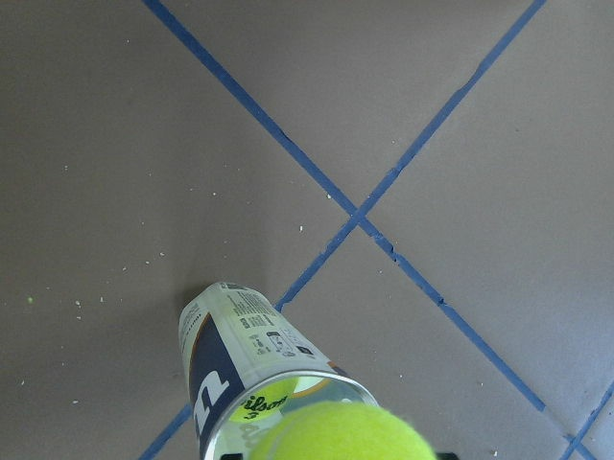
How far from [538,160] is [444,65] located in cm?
14.4

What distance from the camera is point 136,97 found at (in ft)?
1.090

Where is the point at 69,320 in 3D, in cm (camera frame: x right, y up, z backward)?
(-17.5, -6.5, -32.8)

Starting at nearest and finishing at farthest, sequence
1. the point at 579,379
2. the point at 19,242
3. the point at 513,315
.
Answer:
the point at 19,242 < the point at 513,315 < the point at 579,379

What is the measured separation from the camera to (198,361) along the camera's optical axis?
9.50 inches

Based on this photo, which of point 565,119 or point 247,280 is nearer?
point 247,280

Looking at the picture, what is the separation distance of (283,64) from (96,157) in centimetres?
16.3

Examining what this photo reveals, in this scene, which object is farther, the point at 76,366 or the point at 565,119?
the point at 565,119

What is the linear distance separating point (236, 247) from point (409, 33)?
24.6cm

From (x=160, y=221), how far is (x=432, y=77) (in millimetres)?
274

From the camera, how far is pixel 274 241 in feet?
1.229

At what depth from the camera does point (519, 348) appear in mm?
470

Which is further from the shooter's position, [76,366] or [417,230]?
[417,230]

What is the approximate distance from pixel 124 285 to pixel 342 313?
18.5 centimetres

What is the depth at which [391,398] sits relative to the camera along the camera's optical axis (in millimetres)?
423

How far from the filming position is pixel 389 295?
0.414m

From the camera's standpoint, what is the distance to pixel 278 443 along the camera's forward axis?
0.155m

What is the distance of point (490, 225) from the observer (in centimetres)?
44.6

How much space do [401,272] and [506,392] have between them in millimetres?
186

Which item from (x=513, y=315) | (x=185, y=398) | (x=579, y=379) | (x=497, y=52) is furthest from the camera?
(x=579, y=379)

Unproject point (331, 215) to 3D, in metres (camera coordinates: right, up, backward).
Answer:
(0.021, 0.015, -0.389)

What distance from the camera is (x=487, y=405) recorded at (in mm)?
462

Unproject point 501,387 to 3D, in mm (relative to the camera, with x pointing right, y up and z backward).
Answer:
(203, -162, -466)
